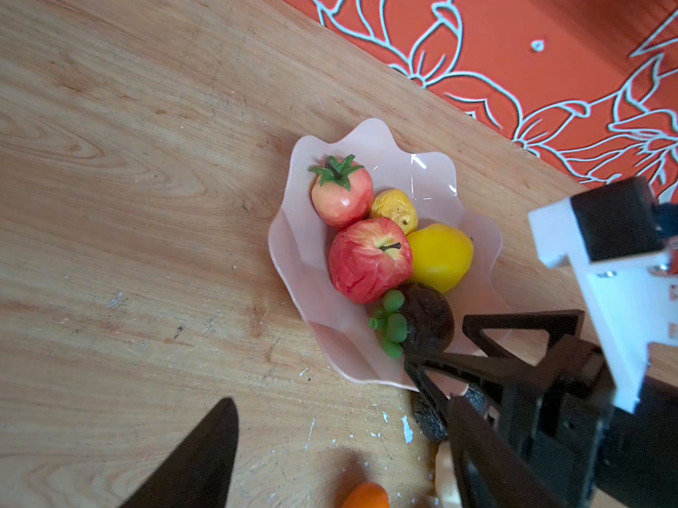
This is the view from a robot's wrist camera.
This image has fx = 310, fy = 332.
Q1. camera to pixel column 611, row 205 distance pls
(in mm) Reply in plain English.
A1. Along the camera's viewing axis, pixel column 611, row 205 is 135 mm out.

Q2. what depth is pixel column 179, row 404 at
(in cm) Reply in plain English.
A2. Pixel column 179, row 404 is at a depth of 22.3 cm.

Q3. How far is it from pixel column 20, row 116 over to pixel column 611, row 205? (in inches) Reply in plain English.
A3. The estimated distance from pixel column 611, row 205 to pixel column 20, row 116 is 15.9 in.

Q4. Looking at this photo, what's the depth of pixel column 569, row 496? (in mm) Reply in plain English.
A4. The z-distance from the camera to pixel column 569, row 496 is 134 mm.

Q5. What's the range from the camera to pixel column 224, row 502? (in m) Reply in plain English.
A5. From where the picture was taken, pixel column 224, row 502 is about 0.089 m away.

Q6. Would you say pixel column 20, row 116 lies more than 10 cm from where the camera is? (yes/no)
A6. Yes

